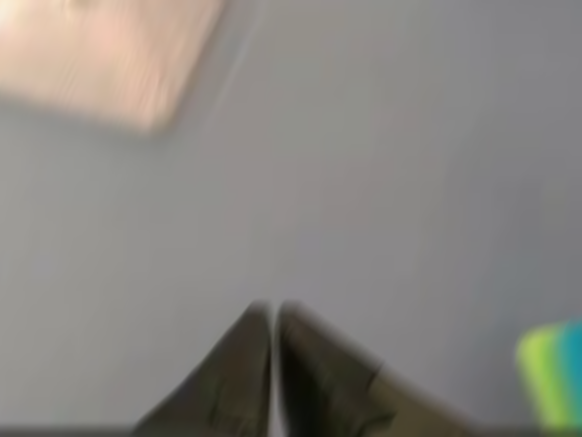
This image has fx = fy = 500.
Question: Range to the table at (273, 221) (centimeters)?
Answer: 21.5 centimeters

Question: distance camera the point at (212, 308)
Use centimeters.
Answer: 20.0 centimeters

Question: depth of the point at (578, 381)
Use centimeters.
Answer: 14.3 centimeters

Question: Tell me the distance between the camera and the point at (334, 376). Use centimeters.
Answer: 7.2 centimeters

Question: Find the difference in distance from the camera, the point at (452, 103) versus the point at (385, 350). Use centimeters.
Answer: 4.1 centimeters

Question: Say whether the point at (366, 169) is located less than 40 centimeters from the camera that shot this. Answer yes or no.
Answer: yes

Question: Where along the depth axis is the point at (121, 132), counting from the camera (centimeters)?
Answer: 22.9 centimeters

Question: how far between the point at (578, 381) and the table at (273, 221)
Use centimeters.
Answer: 12.0 centimeters

